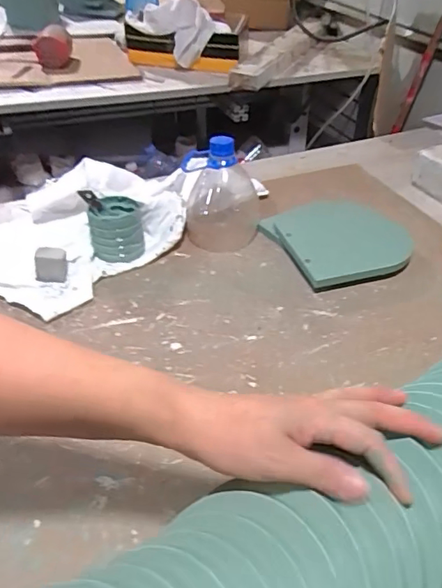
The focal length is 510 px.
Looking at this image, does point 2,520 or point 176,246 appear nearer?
point 2,520

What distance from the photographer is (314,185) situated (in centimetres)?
86.6

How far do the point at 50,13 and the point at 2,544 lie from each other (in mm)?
2012

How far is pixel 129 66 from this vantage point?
1575 mm

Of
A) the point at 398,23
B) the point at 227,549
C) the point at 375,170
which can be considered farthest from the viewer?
the point at 398,23

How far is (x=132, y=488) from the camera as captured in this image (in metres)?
0.426

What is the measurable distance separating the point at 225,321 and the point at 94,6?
70.81 inches

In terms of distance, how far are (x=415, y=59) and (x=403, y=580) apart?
62.01 inches

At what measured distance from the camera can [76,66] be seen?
63.20 inches

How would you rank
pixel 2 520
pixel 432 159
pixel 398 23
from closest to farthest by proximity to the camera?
pixel 2 520 → pixel 432 159 → pixel 398 23

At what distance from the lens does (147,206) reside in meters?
0.703

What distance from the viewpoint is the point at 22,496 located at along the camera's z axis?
0.427 m

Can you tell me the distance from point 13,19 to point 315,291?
1834mm

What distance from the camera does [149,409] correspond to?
0.292 metres

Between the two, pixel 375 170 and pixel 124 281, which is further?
pixel 375 170

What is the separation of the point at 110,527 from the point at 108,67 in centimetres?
147.3

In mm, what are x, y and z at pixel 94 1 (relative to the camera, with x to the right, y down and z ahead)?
(-436, -1038, 1985)

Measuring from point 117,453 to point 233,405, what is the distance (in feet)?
0.655

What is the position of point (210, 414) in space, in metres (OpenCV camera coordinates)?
(-0.005, 0.070, 0.289)

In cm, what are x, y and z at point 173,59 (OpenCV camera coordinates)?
(-12.6, -66.3, 153.7)

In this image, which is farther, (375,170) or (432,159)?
(375,170)

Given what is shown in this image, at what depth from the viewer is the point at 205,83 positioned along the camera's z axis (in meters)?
1.460

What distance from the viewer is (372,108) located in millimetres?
1621
